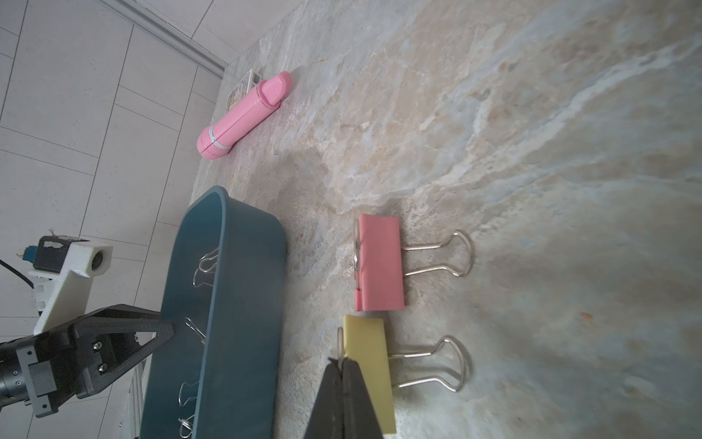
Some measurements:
1. Pick the farther one: pixel 56,419 or the long pink tube at 244,118.
Seen from the camera, of pixel 56,419 and the long pink tube at 244,118 the further one is pixel 56,419.
2. is the yellow clip at 370,352 closer than 6.9 cm to the camera
(Y/N)
N
3. Depth reading at the pink clip at 380,262?
The depth at the pink clip at 380,262 is 13.7 cm.
